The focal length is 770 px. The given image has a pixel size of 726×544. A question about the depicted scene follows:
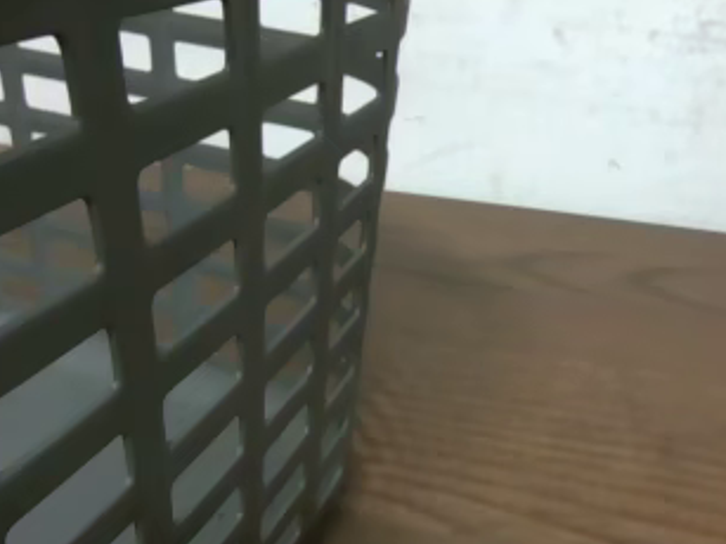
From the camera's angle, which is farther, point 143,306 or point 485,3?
point 485,3

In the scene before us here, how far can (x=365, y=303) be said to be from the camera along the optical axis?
0.27m

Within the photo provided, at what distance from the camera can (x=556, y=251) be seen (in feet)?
1.78

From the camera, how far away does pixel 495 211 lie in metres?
0.60

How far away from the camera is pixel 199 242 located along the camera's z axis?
155 millimetres

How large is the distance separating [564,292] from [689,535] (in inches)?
8.33

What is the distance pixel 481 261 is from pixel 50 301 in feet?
1.39

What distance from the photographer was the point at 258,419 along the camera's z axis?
204mm

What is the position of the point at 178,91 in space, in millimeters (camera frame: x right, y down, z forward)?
(-30, -30, 139)

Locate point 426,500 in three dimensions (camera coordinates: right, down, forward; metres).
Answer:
(0.028, 0.100, 0.330)

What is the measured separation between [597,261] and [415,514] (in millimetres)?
278

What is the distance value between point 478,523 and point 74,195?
24.4 centimetres

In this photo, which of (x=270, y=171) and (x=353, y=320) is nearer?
(x=270, y=171)

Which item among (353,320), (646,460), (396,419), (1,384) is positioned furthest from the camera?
(396,419)

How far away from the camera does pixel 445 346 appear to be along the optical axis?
437 millimetres

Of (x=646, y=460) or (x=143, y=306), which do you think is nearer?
(x=143, y=306)

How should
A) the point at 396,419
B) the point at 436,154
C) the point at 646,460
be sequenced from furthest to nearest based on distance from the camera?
the point at 436,154 → the point at 396,419 → the point at 646,460

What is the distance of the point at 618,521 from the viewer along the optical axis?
1.031ft

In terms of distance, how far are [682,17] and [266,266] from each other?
17.65 inches

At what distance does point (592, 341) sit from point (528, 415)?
0.08 meters

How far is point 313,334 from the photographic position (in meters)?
0.23

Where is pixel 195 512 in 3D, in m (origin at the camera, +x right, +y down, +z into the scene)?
(-0.038, 0.056, 0.186)

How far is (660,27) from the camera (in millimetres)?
527
